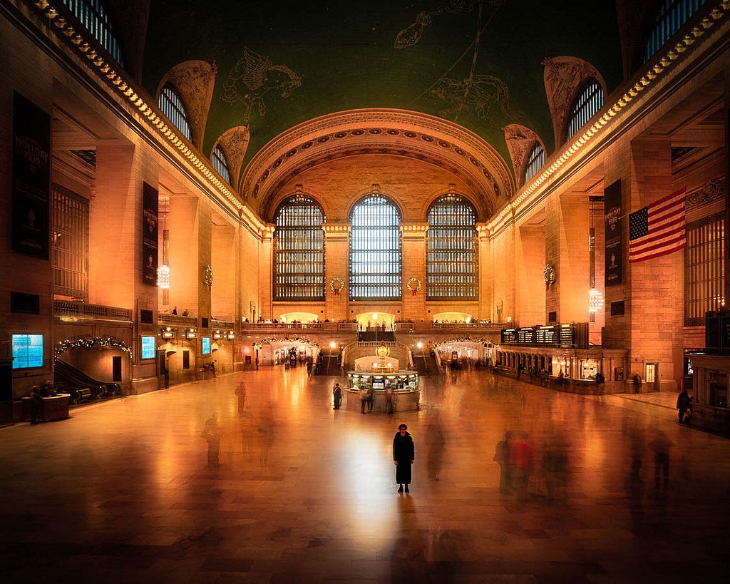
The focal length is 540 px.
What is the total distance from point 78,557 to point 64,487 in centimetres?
293

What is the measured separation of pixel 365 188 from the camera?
49.5 m

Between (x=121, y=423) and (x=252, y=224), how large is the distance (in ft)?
105

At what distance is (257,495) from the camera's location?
301 inches

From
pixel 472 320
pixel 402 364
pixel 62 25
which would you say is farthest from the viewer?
pixel 472 320

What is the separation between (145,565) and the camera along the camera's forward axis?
537 centimetres

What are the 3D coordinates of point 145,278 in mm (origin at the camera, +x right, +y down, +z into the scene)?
(-9382, -580, 23281)

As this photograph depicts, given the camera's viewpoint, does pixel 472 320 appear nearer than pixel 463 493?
No

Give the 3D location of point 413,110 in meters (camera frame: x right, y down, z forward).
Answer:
(3.57, -13.42, 40.31)

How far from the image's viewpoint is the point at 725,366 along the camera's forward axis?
13.1 m

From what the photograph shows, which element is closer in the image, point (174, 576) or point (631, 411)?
point (174, 576)

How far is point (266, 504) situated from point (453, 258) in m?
44.1

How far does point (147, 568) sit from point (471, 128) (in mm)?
38360

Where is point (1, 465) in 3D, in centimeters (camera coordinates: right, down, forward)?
(-630, 300, 942)

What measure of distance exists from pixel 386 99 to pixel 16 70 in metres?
27.3

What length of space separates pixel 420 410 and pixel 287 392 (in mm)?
6963

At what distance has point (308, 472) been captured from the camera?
8.99m

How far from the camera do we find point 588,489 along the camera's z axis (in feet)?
26.3

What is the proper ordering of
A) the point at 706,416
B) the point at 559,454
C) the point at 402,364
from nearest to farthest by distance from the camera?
the point at 559,454
the point at 706,416
the point at 402,364

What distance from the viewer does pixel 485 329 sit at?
4044 centimetres

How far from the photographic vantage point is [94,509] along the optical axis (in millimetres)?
7039

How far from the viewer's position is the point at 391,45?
30516mm

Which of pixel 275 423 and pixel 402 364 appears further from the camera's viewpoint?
pixel 402 364
